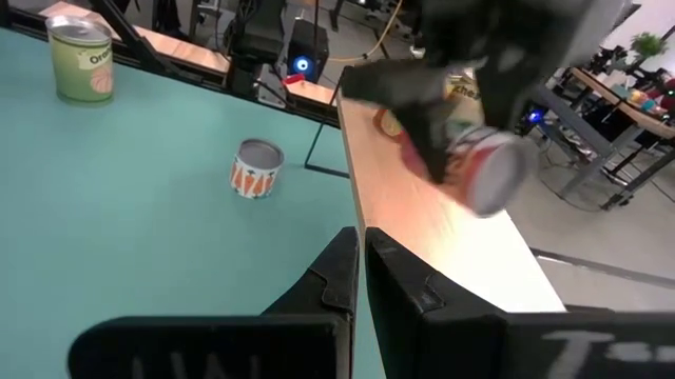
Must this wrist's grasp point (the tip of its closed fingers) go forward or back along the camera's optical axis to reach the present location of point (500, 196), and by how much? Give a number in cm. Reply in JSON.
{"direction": "forward", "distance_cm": 15.7}

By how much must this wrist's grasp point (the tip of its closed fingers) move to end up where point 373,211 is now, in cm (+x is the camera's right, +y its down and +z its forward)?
(2.4, 0.4, 20.5)

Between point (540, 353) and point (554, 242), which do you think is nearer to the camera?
point (540, 353)

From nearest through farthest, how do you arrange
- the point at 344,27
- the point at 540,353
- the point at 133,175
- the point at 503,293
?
the point at 540,353
the point at 503,293
the point at 133,175
the point at 344,27

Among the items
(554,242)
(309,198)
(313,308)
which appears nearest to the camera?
(313,308)

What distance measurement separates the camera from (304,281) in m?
0.070

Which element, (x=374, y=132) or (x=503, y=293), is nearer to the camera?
(x=503, y=293)

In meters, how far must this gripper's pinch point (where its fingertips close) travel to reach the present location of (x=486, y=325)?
0.071

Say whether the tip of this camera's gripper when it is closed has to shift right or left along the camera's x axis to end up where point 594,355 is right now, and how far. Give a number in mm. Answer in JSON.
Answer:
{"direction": "right", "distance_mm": 16}

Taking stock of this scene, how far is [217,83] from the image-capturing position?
2.042 feet

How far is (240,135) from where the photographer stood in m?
0.556

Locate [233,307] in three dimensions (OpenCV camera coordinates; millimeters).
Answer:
(-105, 125, 349)

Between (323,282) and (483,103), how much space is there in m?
0.267

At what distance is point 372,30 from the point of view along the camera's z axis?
13.367ft

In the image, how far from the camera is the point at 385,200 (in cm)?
33.3

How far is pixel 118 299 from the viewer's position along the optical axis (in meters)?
0.314

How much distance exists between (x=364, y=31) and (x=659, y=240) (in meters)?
3.531

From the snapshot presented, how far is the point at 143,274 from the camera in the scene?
1.115 ft

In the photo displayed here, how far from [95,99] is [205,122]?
0.147 m

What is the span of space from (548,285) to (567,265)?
2251 millimetres

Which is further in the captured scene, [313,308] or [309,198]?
[309,198]

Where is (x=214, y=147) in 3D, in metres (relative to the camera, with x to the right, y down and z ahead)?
(-0.183, -0.058, 0.512)

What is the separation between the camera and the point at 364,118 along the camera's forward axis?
1.447 feet

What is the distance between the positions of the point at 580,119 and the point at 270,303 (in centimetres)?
332.4

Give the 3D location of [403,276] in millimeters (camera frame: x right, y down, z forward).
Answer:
(14, 19, 72)

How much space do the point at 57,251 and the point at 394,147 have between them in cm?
36.7

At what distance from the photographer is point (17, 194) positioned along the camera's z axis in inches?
13.78
